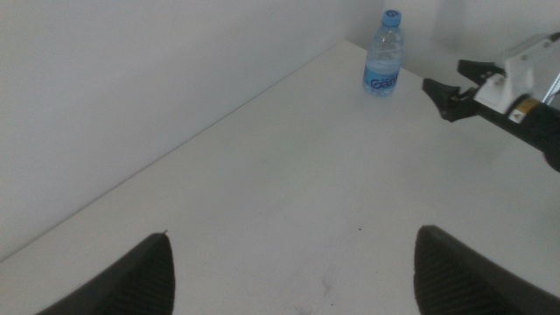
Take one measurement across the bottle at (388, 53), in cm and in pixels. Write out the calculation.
Real size ~ 5.9 cm
Endpoints: (369, 49), (401, 56)
Size in the image = sqrt((401 - 369)**2 + (56 - 49)**2) = 33 px
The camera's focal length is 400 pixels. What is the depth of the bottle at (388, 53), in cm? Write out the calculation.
Depth = focal length * real size / size in the image = 400 * 5.9 / 33 = 71.5 cm
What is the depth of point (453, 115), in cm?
59.9
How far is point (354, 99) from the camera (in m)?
0.791
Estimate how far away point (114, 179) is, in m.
0.654
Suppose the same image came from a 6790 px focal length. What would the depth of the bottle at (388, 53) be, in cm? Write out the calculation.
Depth = focal length * real size / size in the image = 6790 * 5.9 / 33 = 1214.0 cm
